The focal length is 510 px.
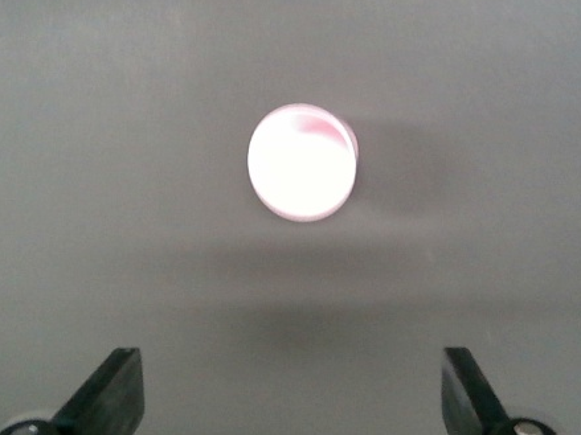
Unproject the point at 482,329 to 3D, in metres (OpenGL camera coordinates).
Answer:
(0.159, -0.093, -0.421)

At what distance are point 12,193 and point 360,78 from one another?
36.3cm

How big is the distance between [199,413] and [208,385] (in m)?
0.032

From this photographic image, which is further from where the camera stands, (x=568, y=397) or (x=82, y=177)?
(x=82, y=177)

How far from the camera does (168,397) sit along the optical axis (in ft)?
1.698

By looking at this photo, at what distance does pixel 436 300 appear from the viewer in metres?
0.426

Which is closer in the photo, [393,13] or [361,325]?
[393,13]

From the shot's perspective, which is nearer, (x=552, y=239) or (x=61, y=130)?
(x=552, y=239)

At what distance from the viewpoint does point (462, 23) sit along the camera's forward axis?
14.83 inches

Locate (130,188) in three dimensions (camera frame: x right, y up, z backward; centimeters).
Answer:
(-14.8, 2.8, -48.3)

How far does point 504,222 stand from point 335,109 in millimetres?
164

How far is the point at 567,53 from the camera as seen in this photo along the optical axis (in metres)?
0.362

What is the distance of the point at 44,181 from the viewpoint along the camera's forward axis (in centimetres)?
50.7

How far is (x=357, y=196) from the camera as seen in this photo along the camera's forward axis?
0.426 metres

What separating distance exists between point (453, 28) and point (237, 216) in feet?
0.780

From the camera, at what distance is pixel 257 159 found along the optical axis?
14.49 inches

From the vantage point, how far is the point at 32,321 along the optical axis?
21.46 inches

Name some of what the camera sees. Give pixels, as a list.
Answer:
- pink cup [302,164]
